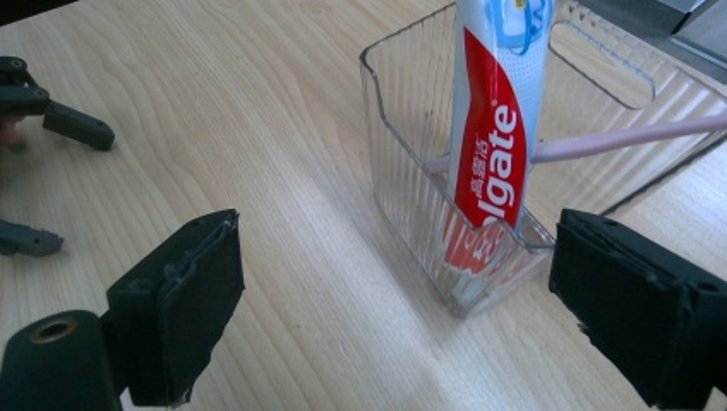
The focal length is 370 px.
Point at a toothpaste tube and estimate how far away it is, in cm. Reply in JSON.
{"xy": [503, 26], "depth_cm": 14.5}
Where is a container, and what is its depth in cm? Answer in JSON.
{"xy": [609, 100], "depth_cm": 16.4}
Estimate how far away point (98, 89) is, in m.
0.309
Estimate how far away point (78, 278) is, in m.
0.224
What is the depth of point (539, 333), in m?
0.198
